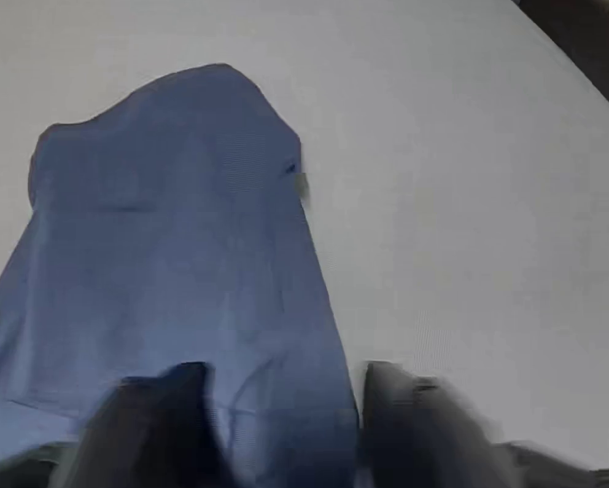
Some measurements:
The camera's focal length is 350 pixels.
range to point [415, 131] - 19.7 cm
